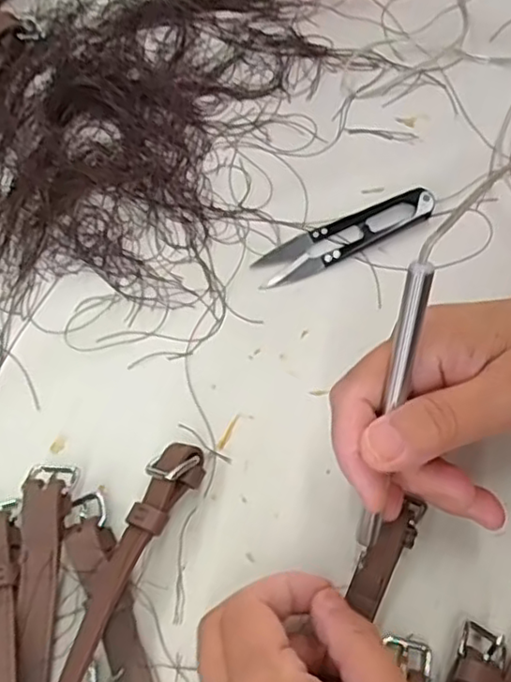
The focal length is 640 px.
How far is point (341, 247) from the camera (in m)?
0.34
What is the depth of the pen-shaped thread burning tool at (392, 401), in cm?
24.7
